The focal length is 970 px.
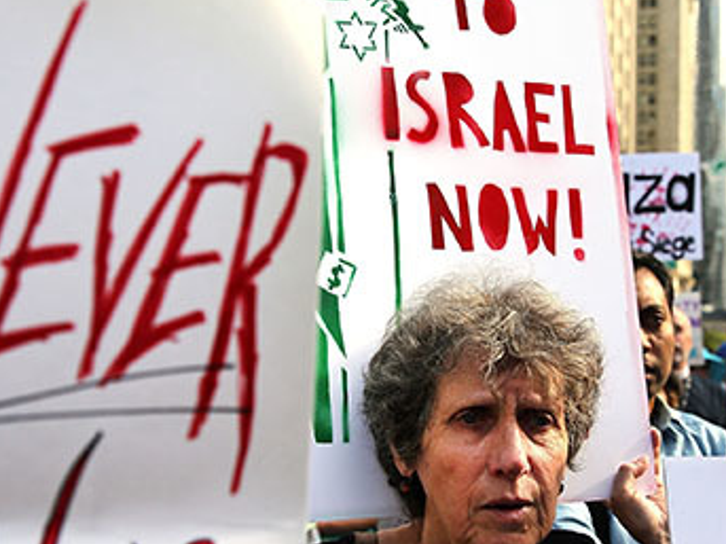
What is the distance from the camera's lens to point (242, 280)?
0.93 m

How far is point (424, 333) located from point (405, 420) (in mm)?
150

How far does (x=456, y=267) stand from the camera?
1752 millimetres

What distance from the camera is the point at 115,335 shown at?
2.96 ft

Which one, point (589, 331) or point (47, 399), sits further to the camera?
point (589, 331)

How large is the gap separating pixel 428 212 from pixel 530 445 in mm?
484

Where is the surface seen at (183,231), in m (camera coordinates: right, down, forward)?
(-0.17, -0.04, 0.92)

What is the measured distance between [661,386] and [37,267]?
2263 mm

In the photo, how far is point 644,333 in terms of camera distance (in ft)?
9.36

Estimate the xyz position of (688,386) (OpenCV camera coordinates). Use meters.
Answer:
(2.05, 0.72, 5.92)

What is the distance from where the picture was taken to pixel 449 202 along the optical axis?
5.84 ft

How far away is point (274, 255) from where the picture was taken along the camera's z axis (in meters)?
0.94

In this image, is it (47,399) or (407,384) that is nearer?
(47,399)

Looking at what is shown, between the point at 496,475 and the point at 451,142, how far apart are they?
25.1 inches

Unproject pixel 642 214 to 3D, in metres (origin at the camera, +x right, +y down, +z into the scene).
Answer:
(1.96, -0.40, 6.68)

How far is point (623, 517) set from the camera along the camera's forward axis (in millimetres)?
1678

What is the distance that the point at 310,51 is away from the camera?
3.19 feet

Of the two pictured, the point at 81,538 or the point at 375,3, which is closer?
the point at 81,538

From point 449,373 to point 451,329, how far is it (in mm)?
73

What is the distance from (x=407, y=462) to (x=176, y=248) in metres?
0.83

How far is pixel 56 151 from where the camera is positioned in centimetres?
90
